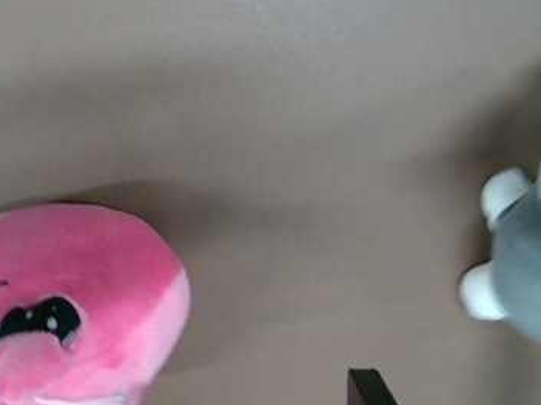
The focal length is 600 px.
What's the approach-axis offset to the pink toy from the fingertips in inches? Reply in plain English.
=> 5.0 inches more.
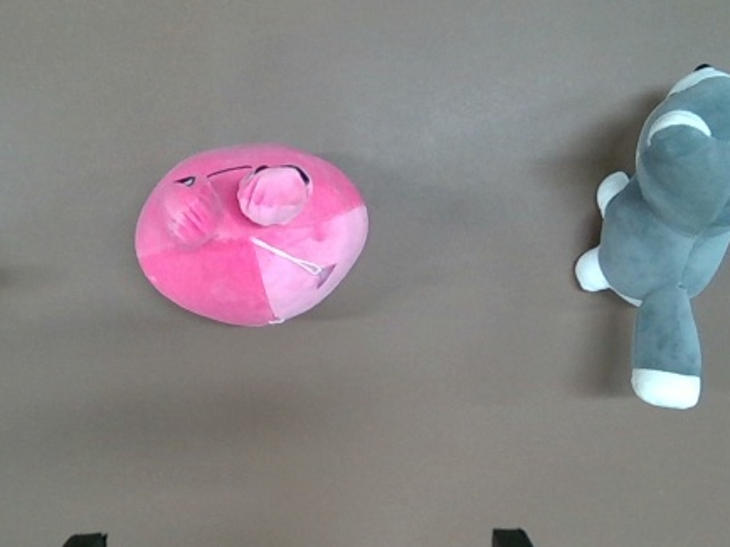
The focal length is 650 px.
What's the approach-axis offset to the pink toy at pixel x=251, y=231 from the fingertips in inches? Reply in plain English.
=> 12.5 inches more.
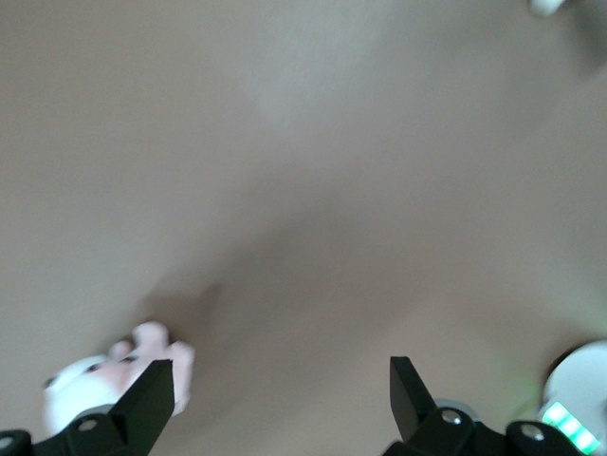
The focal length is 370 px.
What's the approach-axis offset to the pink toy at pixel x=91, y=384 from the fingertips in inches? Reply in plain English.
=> 9.2 inches more.
